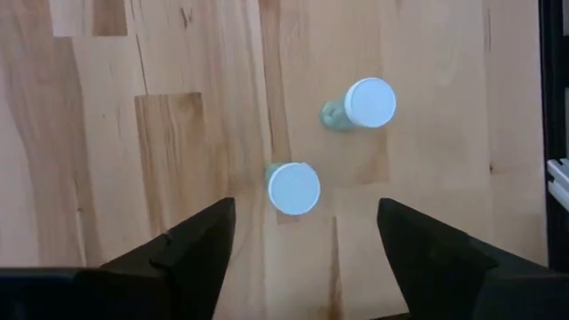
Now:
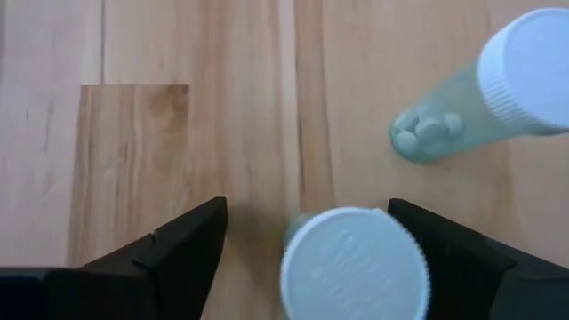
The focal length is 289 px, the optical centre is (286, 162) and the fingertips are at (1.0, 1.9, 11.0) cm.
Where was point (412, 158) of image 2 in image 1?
[333, 128]
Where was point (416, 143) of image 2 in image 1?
[333, 122]
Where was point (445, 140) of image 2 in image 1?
[347, 121]
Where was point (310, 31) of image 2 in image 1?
[272, 51]
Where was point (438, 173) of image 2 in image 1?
[348, 137]
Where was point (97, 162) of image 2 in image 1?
[152, 142]
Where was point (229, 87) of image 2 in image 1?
[226, 91]
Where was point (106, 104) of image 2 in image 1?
[151, 107]
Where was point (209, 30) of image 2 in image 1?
[209, 54]
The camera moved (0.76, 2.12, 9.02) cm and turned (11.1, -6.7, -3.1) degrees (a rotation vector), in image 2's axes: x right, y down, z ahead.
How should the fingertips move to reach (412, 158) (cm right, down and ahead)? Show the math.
Match in image 1: (333, 128)
Lens distortion: small
With the camera's turn undone = (333, 128) rotated by (-11.1, 6.7, 3.1) degrees = (369, 188)
Shift in x = 369 - 412 = -43 px
Pixels from centre = 369 - 286 = 83 px
Depth = (focal length * move right - pixels from centre * move ahead) / shift = (289 * 0.76 - 83 * 9.02) / (-43) = (219.64 - 748.66) / (-43) = -529.02 / (-43) = 12.3 cm
Right of the camera = (x - centre x) * depth / focal length = (412 - 286) * 12.3 / 289 = 5.4 cm
Down from the camera = (y - centre y) * depth / focal length = (158 - 162) * 12.3 / 289 = -0.2 cm
Offset = (right, down, depth) - fingertips = (5.4, -0.2, 12.3) - (1.0, 1.9, 11.0) = (4.4, -2.1, 1.3) cm
Is that point where the fingertips would close? no
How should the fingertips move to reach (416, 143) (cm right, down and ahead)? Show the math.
Match in image 1: (333, 122)
Lens distortion: small
With the camera's turn undone = (333, 122) rotated by (-11.1, 6.7, 3.1) degrees = (369, 182)
Shift in x = 369 - 416 = -47 px
Pixels from centre = 369 - 286 = 83 px
Depth = (focal length * move right - pixels from centre * move ahead) / shift = (289 * 0.76 - 83 * 9.02) / (-47) = (219.64 - 748.66) / (-47) = -529.02 / (-47) = 11.3 cm
Right of the camera = (x - centre x) * depth / focal length = (416 - 286) * 11.3 / 289 = 5.1 cm
Down from the camera = (y - centre y) * depth / focal length = (143 - 162) * 11.3 / 289 = -0.7 cm
Offset = (right, down, depth) - fingertips = (5.1, -0.7, 11.3) - (1.0, 1.9, 11.0) = (4.1, -2.6, 0.3) cm
Is that point where the fingertips would close? no
